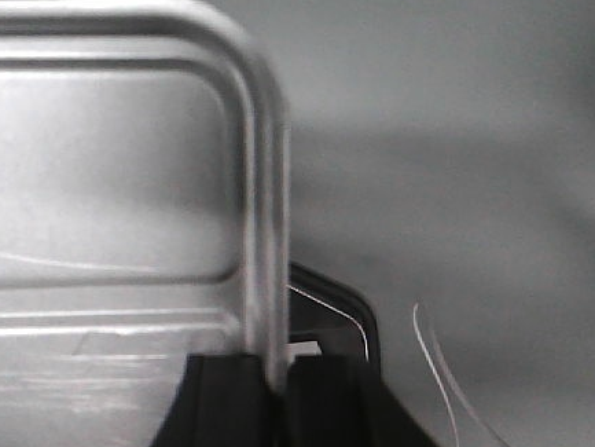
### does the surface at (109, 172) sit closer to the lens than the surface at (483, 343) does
yep

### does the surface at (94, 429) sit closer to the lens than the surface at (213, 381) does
nope

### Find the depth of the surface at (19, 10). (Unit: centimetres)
approx. 11.3cm

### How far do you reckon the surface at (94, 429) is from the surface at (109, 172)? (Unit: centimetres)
approx. 5.4cm

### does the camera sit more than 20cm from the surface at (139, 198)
nope

